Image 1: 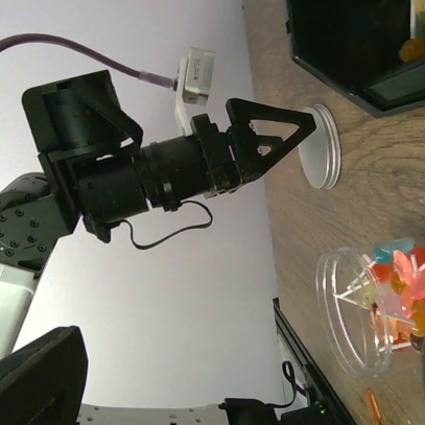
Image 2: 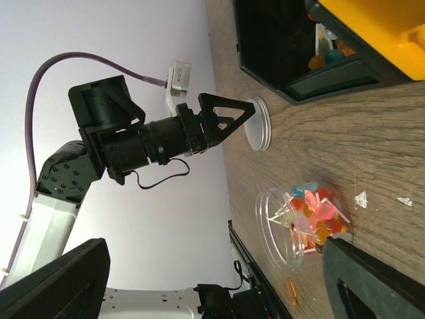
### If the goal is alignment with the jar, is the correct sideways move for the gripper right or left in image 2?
Right.

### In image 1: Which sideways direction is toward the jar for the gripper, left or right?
Right.

